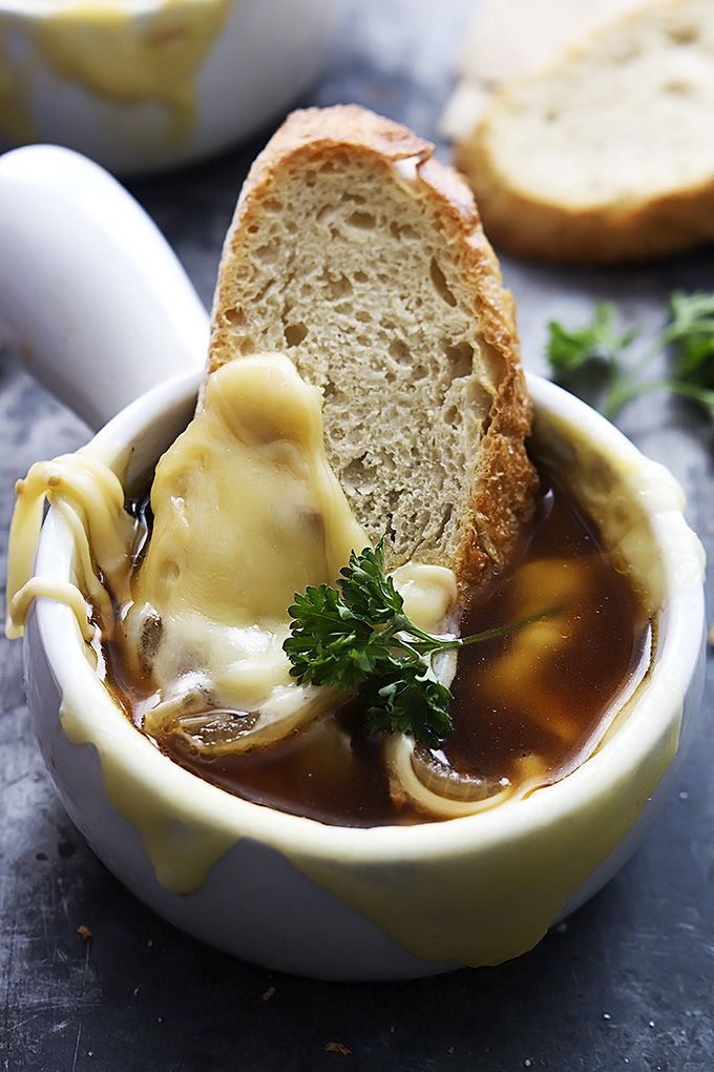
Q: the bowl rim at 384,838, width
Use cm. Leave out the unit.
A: 10.9
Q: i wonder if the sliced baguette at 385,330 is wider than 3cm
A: Yes.
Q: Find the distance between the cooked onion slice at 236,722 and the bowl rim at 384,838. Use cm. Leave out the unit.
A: 4.0
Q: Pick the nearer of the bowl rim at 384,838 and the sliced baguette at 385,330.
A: bowl rim
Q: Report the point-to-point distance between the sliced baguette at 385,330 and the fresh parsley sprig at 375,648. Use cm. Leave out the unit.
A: 7.4
